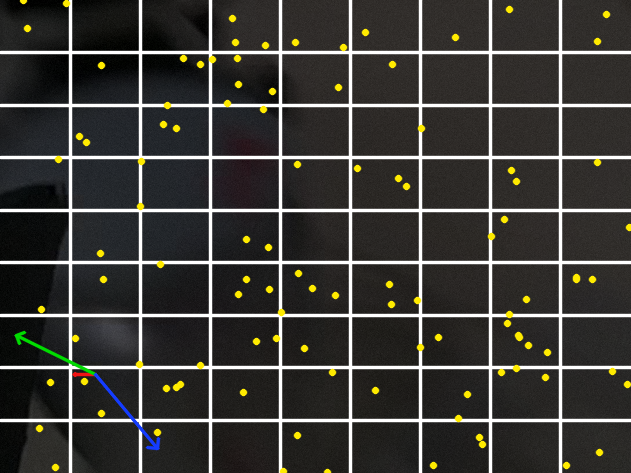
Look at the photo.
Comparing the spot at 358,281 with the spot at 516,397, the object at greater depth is the spot at 358,281.
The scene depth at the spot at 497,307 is 377mm.
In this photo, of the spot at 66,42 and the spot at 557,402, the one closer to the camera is the spot at 66,42.
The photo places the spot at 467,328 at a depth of 369mm.
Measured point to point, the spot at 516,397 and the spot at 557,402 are 14mm apart.
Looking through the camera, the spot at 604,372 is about 337mm away.
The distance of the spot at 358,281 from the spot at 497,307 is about 60mm.
